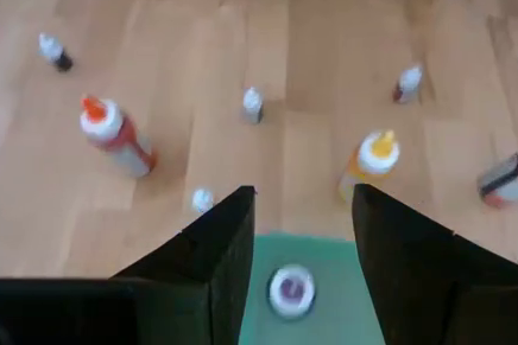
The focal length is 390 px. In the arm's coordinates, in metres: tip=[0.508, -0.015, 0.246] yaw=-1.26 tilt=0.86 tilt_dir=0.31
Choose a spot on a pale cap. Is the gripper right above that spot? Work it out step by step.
Pale cap: at (291, 291)
Spot straight below the gripper: (288, 297)
Offset right in the picture ~ 0.002 m
Offset up in the picture ~ 0.004 m
Picture right, in the arm's axes = (cos(yaw), sin(yaw)) = (cos(-1.26), sin(-1.26)) = (0.306, -0.952)
Picture up, in the arm's axes = (-sin(yaw), cos(yaw)) = (0.952, 0.306)
Move = offset right * picture right + offset up * picture up = 0.002 * (0.306, -0.952) + 0.004 * (0.952, 0.306) = (0.004, -0.001) m
Goal = tip + move = (0.508, -0.015) + (0.004, -0.001) = (0.512, -0.016) m
Length of the move = sqrt(0.004**2 + (-0.001)**2) = 0.004 m
Lined up (within 0.02 m)? 0.004 < 0.02, so yes
